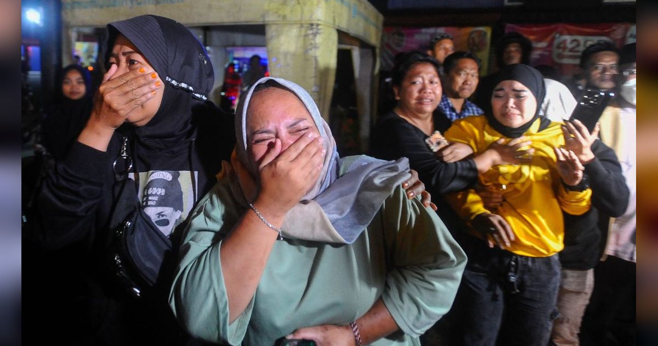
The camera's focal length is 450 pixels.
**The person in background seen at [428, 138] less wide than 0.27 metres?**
no

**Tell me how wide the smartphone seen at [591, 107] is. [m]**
0.09

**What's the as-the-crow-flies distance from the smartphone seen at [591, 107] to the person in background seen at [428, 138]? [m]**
0.56

